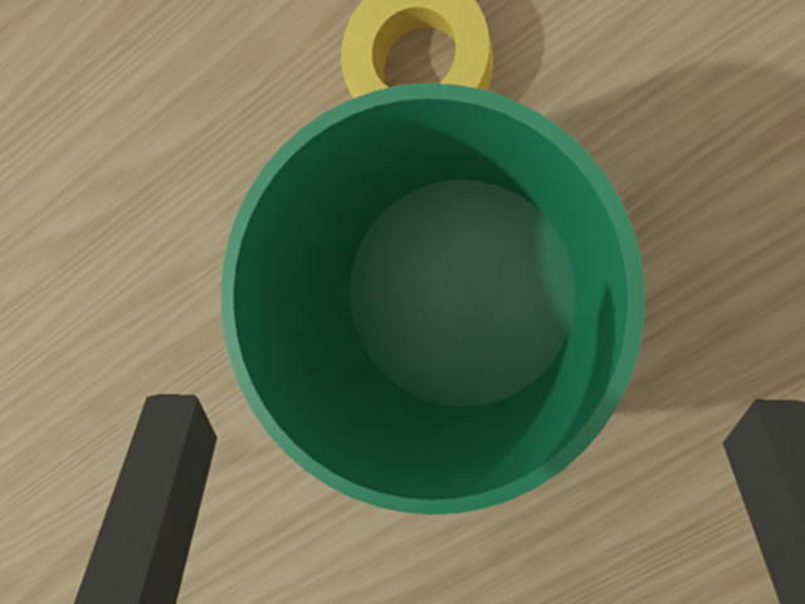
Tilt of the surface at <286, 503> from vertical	90 deg
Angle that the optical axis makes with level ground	77 deg
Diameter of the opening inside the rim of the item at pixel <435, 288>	11 cm
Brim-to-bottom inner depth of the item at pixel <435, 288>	8 cm
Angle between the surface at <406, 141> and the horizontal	85 deg
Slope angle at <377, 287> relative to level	0 deg
